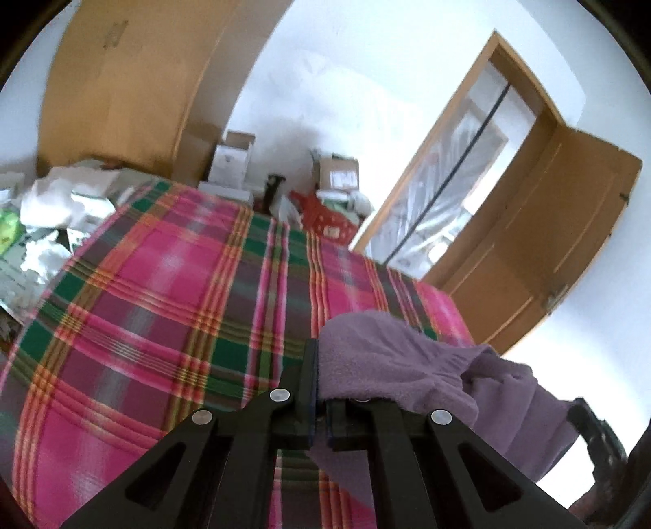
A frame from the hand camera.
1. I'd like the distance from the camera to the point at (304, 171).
approx. 1.222 m
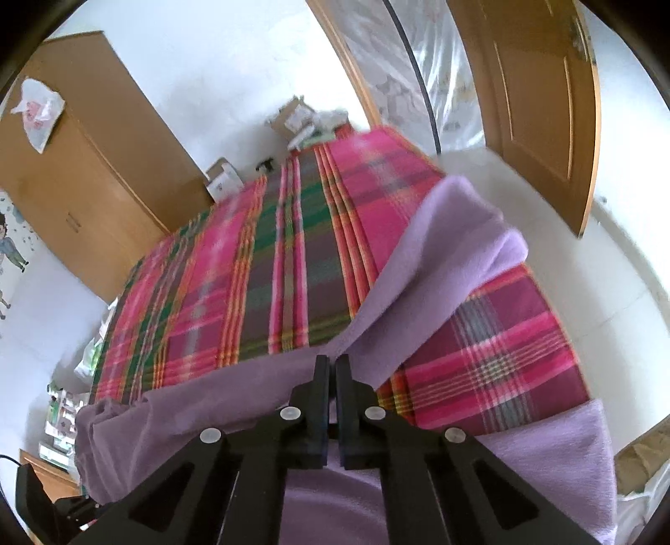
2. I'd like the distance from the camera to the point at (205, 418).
approx. 0.167 m
